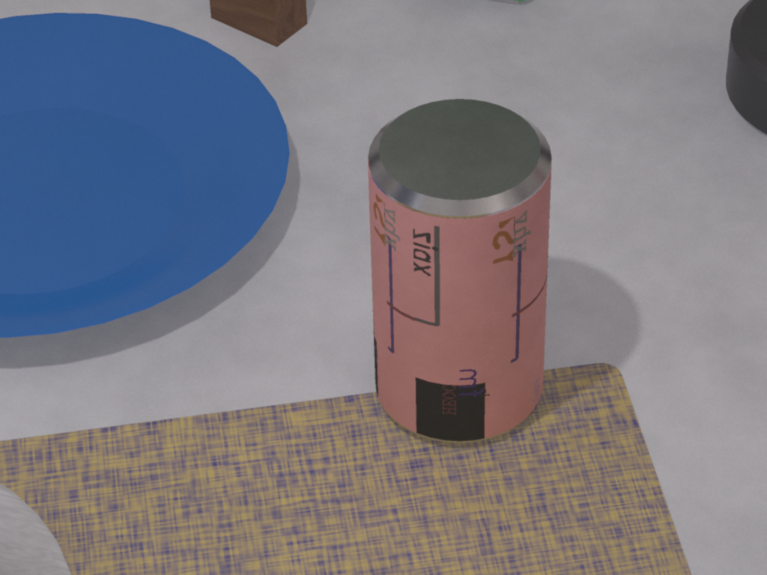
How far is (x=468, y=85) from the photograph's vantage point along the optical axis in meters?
1.02

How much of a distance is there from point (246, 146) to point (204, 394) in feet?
0.45

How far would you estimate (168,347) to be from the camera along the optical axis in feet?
2.94

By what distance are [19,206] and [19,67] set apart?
90 millimetres

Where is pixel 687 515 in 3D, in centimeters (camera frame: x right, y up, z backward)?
(11.3, -8.5, -82.4)

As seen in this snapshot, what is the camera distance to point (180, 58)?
3.314 feet

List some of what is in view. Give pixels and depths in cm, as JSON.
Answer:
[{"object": "can", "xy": [459, 268], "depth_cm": 78.6}]

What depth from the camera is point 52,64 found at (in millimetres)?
1020

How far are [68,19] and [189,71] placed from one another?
68mm

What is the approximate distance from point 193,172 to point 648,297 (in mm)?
208

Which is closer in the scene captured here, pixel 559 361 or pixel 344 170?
pixel 559 361

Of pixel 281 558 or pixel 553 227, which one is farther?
pixel 553 227

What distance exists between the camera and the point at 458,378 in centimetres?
82.3

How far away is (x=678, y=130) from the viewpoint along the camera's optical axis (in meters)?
0.99

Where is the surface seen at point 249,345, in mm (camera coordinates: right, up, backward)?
(-54, -24, -897)

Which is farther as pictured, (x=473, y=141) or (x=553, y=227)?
(x=553, y=227)

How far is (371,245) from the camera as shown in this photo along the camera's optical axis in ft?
2.67

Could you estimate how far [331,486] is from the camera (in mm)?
837
